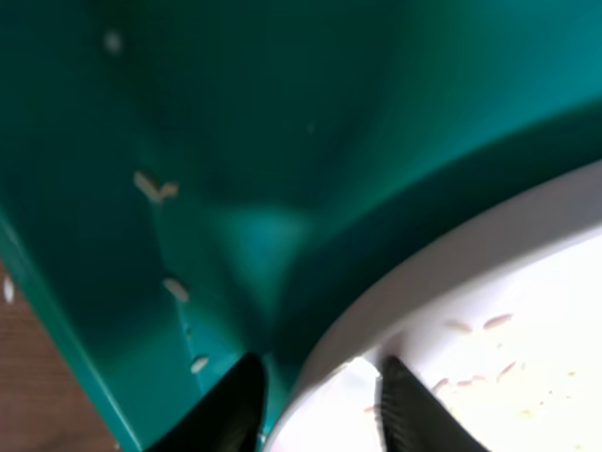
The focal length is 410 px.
Of the two, the spot at (372,404) and the spot at (64,331), the one nearest the camera is the spot at (64,331).
In camera coordinates, the spot at (561,103) has a depth of 60 mm.
In this image, the depth of the spot at (234,190) is roughly 71 mm.
The photo places the spot at (588,269) at a depth of 74 mm.
The range from the camera to the spot at (397,307) is 65 mm.
Seen from the camera, the spot at (591,315) lies at a depth of 82 mm.
